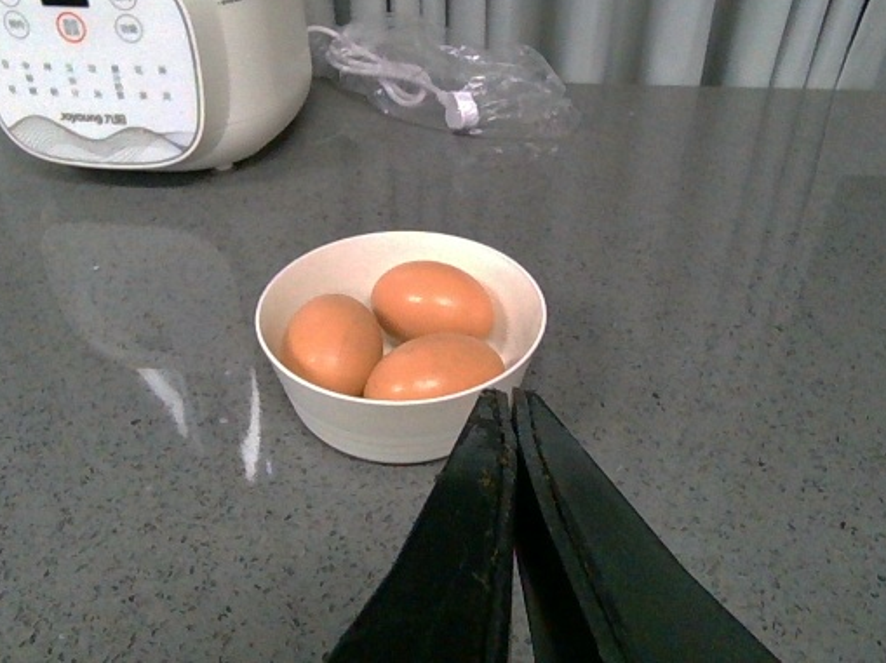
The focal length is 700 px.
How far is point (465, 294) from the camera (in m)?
0.302
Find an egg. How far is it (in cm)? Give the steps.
Pixel: (443, 362)
Opposite edges: (370, 378), (496, 353)
Size in the image = sqrt((496 - 370)**2 + (378 - 353)**2) = 128 px
True size ~ 4.9 cm
Distance = focal length * true size / size in the image = 700 * 4.9 / 128 = 26.8 cm
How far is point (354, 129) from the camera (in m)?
0.581
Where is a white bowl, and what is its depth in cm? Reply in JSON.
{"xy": [385, 432], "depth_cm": 24.8}
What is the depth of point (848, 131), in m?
0.581
